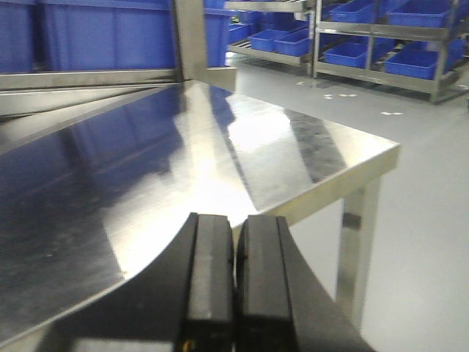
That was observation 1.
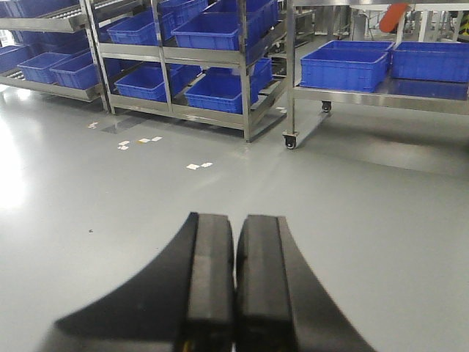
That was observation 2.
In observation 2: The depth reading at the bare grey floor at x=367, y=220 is 1521 millimetres.
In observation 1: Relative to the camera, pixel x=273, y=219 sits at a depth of 113 millimetres.
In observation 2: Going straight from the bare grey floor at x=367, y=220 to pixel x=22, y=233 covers 1494 millimetres.
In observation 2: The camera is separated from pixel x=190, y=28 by 2369 millimetres.
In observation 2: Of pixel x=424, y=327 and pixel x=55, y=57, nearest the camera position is pixel x=424, y=327.
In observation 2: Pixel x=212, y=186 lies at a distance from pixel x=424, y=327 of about 1078 millimetres.
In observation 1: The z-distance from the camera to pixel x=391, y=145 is 476 millimetres.
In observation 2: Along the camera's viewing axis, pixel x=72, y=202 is 1811 millimetres out.
